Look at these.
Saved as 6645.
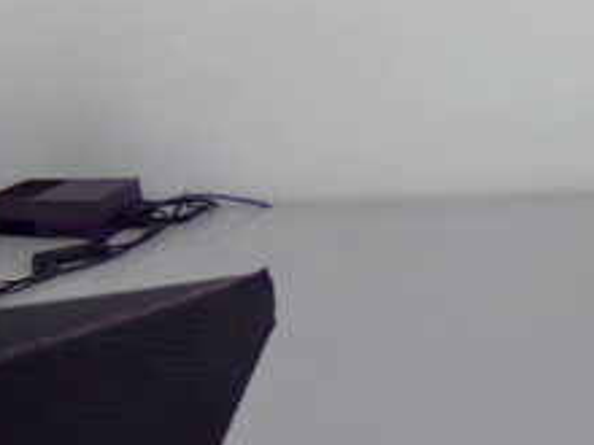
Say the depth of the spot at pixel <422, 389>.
Around 41.0 centimeters.
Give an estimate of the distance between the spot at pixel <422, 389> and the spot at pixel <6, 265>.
About 58.3 centimeters, straight-line.
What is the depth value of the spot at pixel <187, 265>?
It's about 69.1 centimeters away.
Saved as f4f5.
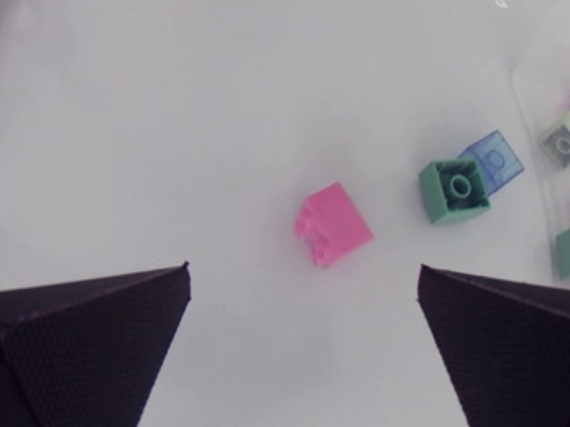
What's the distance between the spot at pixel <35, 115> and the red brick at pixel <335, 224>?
That's roughly 20.0 centimeters.
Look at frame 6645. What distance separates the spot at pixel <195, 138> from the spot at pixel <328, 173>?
roughly 20.4 centimeters
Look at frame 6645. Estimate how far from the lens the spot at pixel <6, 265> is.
Looks like 75.0 centimeters.
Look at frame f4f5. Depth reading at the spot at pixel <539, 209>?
The spot at pixel <539, 209> sits about 21.5 centimeters away.
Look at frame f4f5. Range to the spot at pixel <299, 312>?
Close to 18.1 centimeters.
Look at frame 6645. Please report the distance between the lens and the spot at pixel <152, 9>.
Maybe 83.9 centimeters.
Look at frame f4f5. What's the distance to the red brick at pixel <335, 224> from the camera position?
16.5 centimeters, roughly.
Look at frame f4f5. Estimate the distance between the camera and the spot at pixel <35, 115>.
19.8 centimeters, roughly.
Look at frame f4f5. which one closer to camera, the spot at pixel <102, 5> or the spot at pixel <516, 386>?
I'd say the spot at pixel <516, 386>.
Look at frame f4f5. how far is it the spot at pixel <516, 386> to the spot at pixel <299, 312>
Around 13.1 centimeters, point to point.
